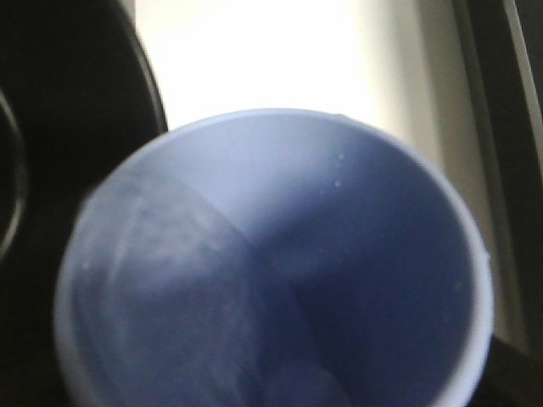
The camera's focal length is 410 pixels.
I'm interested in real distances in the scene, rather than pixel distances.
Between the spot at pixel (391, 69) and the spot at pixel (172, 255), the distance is 30.7 centimeters.
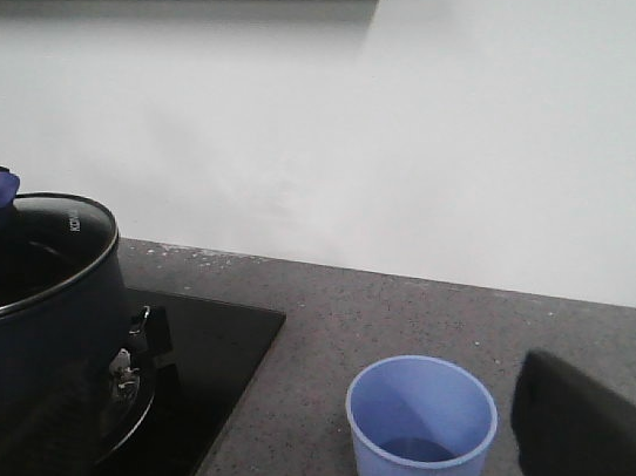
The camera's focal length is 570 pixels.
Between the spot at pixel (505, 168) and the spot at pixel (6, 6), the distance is 54.0 centimeters.
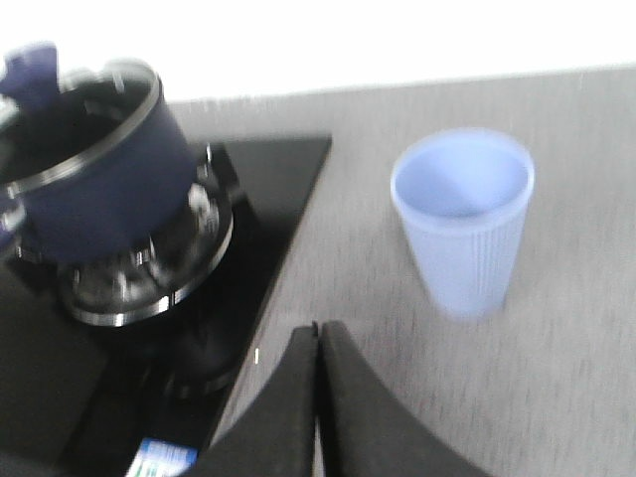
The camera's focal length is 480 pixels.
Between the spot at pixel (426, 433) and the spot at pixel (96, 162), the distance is 32.0 centimeters.
